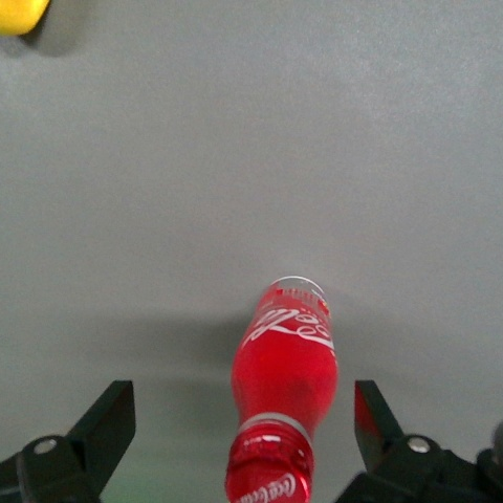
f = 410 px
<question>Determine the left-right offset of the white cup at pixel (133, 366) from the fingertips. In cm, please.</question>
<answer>This image doesn't seem to have a white cup in it.</answer>
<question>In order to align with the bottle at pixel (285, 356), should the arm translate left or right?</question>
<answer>From what I can see, right.</answer>
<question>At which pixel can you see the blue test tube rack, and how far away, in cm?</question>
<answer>I'd need a view that shows the blue test tube rack, and this one doesn't.</answer>
